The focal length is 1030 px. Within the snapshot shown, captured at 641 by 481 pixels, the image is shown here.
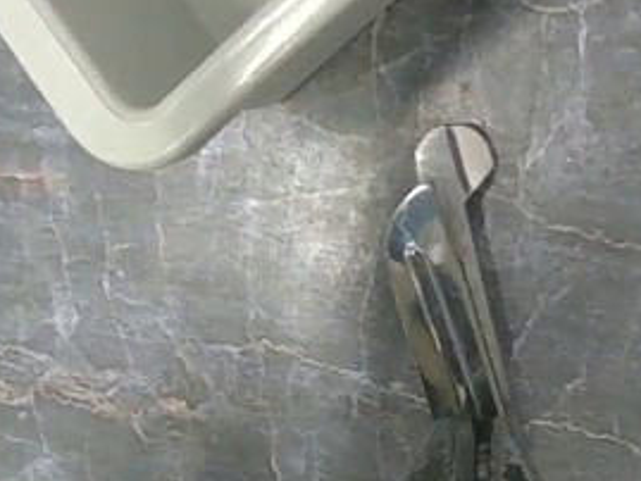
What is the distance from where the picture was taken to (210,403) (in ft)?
0.58

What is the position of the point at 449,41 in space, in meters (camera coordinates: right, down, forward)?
(0.019, -0.029, 0.151)

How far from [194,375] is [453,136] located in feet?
0.20

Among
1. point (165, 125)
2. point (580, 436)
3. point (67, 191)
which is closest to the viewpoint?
point (165, 125)

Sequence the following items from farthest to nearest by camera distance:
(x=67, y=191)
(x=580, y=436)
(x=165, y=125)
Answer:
(x=67, y=191)
(x=580, y=436)
(x=165, y=125)

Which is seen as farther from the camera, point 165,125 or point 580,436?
point 580,436

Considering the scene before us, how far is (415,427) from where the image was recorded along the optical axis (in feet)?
0.53

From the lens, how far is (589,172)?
0.476ft

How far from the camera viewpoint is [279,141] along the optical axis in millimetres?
164

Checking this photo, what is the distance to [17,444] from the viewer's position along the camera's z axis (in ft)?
0.64

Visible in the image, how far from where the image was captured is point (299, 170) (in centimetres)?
16.4

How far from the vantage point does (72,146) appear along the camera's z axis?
0.590 feet

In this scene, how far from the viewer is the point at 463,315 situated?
14.9cm

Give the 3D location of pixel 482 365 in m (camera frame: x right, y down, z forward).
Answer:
(0.024, 0.019, 0.150)

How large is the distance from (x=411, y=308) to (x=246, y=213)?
0.03 metres

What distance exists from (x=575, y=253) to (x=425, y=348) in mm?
26

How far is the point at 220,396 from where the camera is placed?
176mm

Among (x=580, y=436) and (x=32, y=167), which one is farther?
(x=32, y=167)

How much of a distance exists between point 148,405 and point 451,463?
0.08m

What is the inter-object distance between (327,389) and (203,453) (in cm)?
2.7

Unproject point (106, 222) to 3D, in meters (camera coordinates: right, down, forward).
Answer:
(-0.035, -0.003, 0.180)

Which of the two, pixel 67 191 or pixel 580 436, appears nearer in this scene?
pixel 580 436

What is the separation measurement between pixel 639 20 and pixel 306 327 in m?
0.07
